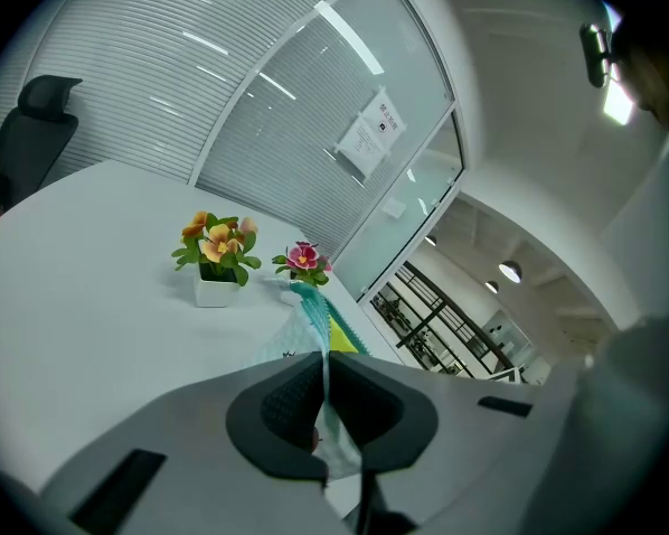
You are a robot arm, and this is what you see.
lens-to-pixel <442, 232> distance:
3457 mm
the pouch fabric near <322, 325> depth estimate:
125 mm
pixel <197, 279> z-depth:
208 mm
farther target (pixel <208, 171>, pixel <379, 349>):
Pixel <208, 171>
depth of pixel <310, 191>:
909 mm
depth at pixel <346, 265>:
2380 mm
pixel <223, 271> range from camera:
235 mm
measured distance pixel <442, 232> to the pouch fabric near <322, 325>:
4221 mm
